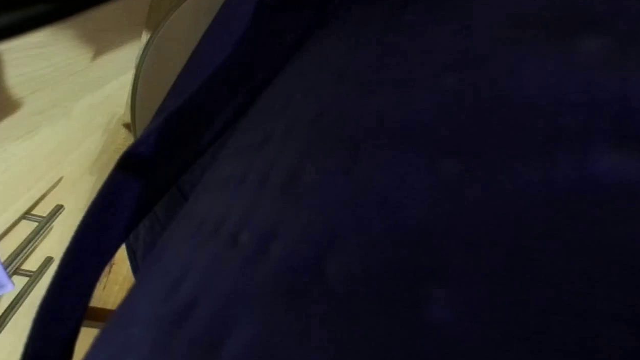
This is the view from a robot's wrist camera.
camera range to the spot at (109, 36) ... 60.5 cm
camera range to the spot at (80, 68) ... 51.7 cm
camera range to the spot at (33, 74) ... 38.9 cm
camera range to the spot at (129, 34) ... 73.2 cm
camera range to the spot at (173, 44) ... 32.2 cm
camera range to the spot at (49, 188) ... 54.2 cm
